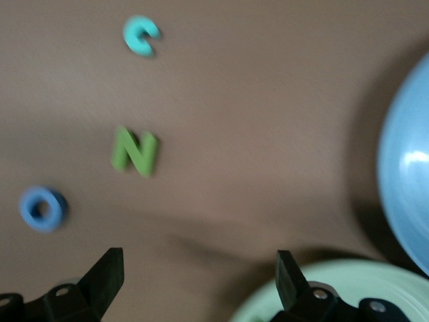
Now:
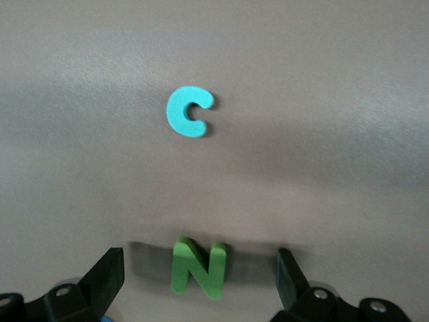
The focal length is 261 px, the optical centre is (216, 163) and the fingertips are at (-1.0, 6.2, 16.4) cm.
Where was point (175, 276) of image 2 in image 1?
[114, 151]
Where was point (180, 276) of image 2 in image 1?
[119, 152]
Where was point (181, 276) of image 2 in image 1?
[120, 152]
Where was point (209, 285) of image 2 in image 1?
[141, 164]
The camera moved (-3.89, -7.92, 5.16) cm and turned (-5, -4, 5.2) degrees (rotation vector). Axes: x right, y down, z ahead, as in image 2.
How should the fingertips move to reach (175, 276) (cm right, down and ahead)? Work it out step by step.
Same point in image 1: (114, 151)
Lens distortion: small
Corrected for the turn = (114, 151) rotated by (5, 4, -5.2) degrees = (132, 137)
Shift in y = 137 - 276 = -139 px
Pixels from centre = 137 - 163 = -26 px
Depth = (focal length * move down - pixels from centre * move ahead) / shift = (261 * (-7.92) - (-26) * 5.16) / (-139) = (-2067.12 - (-134.16)) / (-139) = -1932.96 / (-139) = 13.9 cm
Right of the camera = (x - centre x) * depth / focal length = (175 - 216) * 13.9 / 261 = -2.2 cm
Down from the camera = (y - centre y) * depth / focal length = (276 - 163) * 13.9 / 261 = 6.0 cm
From the fingertips = (right, down, depth) - fingertips = (-2.2, 6.0, 13.9) - (-1.0, 6.2, 16.4) = (-1.2, -0.2, -2.5) cm
Is that point where the fingertips would close? yes
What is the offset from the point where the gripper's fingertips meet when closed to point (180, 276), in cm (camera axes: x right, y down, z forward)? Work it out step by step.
Same point in image 1: (119, 152)
Lens distortion: small
Corrected for the turn = (119, 152) rotated by (5, 4, -5.2) degrees = (137, 137)
Shift in y = 137 - 276 = -139 px
Pixels from centre = 137 - 163 = -26 px
Depth = (focal length * move down - pixels from centre * move ahead) / shift = (261 * (-7.92) - (-26) * 5.16) / (-139) = (-2067.12 - (-134.16)) / (-139) = -1932.96 / (-139) = 13.9 cm
Right of the camera = (x - centre x) * depth / focal length = (180 - 216) * 13.9 / 261 = -1.9 cm
Down from the camera = (y - centre y) * depth / focal length = (276 - 163) * 13.9 / 261 = 6.0 cm
From the fingertips = (right, down, depth) - fingertips = (-1.9, 6.0, 13.9) - (-1.0, 6.2, 16.4) = (-0.9, -0.2, -2.5) cm
Is that point where the fingertips would close? yes
